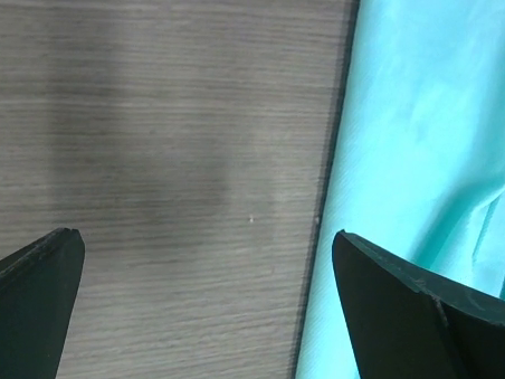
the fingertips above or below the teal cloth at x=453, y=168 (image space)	Below.
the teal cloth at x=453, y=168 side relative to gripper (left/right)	Right.
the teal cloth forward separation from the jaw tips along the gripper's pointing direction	0.068 metres.
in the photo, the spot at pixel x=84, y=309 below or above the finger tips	Below.
